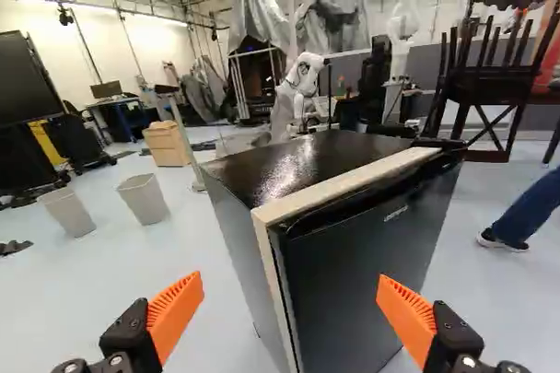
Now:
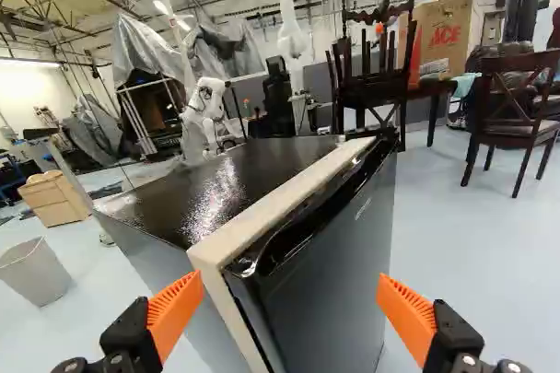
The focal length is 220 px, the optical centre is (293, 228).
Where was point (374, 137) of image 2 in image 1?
[438, 149]
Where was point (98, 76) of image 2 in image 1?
[215, 39]
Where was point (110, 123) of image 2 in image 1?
[218, 85]
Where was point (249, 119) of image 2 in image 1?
[338, 98]
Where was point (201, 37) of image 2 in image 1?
[313, 7]
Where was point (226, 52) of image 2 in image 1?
[334, 25]
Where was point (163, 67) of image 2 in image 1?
[272, 36]
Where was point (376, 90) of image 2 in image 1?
[490, 86]
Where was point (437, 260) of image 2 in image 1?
[496, 291]
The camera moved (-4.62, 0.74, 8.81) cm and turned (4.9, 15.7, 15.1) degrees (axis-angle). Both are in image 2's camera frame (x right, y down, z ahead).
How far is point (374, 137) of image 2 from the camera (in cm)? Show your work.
Same point in image 1: (438, 149)
Lens distortion: small
Corrected for the turn = (438, 149) rotated by (-4.9, -15.7, -15.1) degrees = (342, 154)
Parallax in x = 342 - 374 = -32 px
Pixels from centre = 342 - 293 = 49 px
Depth = (focal length × move right - pixels from centre × move ahead) / parallax = (220 × (-4.62) - 49 × 8.81) / (-32) = (-1016.4 - 431.69) / (-32) = -1448.09 / (-32) = 45.3 cm
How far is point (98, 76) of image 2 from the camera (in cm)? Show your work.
Same point in image 1: (215, 39)
Lens distortion: too large to triangulate
Estimated depth ≈ 625.1 cm
